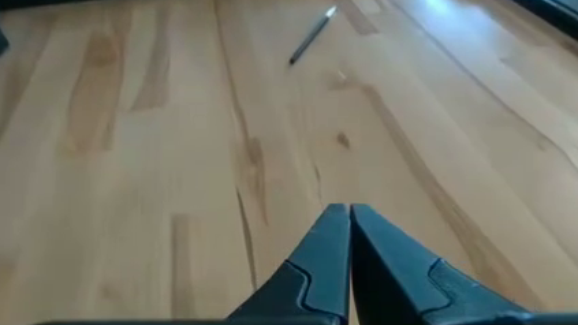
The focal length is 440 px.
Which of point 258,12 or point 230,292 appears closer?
point 230,292

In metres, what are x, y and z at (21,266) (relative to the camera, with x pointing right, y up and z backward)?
(-0.155, -0.061, -0.268)

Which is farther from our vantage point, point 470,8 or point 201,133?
point 470,8

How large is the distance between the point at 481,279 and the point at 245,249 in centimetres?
13.5

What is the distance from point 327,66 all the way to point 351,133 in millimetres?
106

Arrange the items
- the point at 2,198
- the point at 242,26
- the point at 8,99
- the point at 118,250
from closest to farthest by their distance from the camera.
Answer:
the point at 118,250, the point at 2,198, the point at 8,99, the point at 242,26

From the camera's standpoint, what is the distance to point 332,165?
0.317 metres

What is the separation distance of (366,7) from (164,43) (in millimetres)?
237

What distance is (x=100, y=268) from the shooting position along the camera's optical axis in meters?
0.263

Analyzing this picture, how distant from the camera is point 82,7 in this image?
1.877ft

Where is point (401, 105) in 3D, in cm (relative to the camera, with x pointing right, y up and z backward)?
(9.4, 4.8, -36.8)

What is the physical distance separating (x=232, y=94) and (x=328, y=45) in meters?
0.125

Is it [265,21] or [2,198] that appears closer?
[2,198]

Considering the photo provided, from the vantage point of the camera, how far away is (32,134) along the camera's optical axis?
1.203 feet

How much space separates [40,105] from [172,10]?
0.718ft

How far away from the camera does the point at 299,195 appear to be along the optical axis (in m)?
0.297

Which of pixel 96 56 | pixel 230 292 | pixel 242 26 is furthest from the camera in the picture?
pixel 242 26

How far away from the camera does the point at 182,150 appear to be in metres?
0.341

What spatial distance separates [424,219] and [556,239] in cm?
7.7

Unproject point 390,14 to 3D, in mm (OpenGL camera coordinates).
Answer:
(118, 172, -508)

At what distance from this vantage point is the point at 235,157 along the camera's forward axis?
33.0 centimetres

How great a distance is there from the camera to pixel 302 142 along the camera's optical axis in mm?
339

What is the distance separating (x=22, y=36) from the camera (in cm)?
51.4
